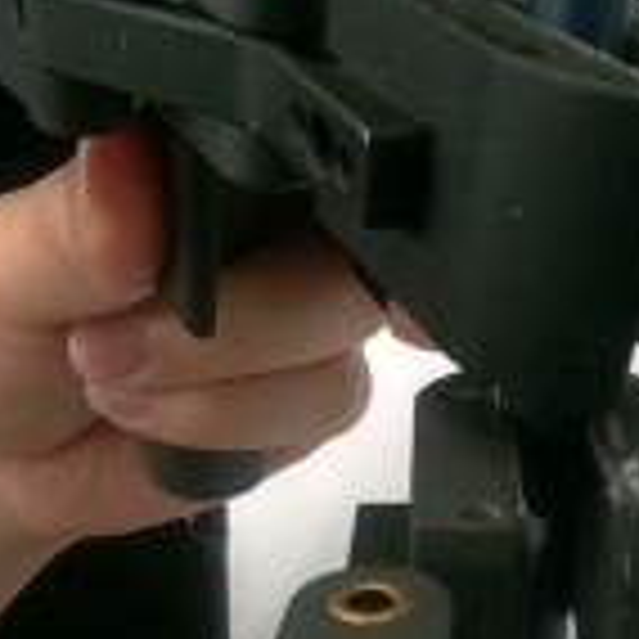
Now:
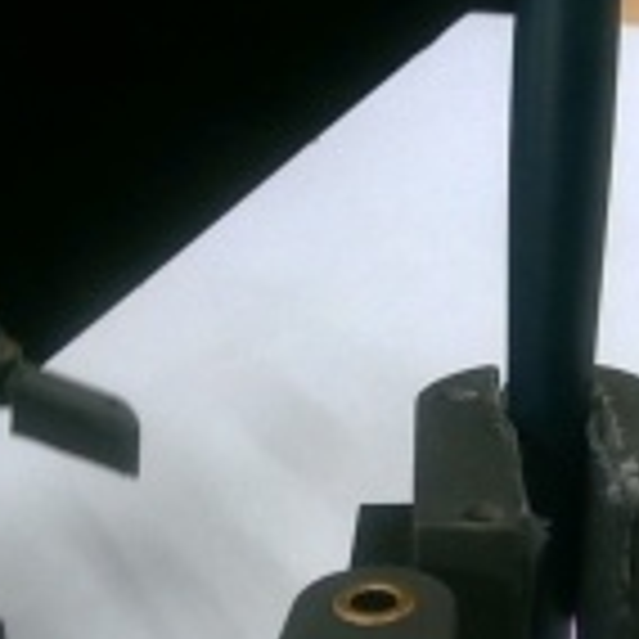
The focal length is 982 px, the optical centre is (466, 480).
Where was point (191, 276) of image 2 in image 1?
hidden
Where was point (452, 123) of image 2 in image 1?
out of view
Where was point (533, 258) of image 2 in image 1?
moved
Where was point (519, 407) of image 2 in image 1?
on the gripper
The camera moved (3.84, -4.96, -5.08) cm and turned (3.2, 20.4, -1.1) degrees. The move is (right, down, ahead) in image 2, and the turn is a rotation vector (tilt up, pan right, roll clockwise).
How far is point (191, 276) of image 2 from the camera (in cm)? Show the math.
In image 1: hidden, so can't triangulate
Depth by eye ≈ 49.4 cm
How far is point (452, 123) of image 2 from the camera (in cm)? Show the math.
In image 1: out of view, so can't triangulate
Depth by eye ≈ 48.7 cm
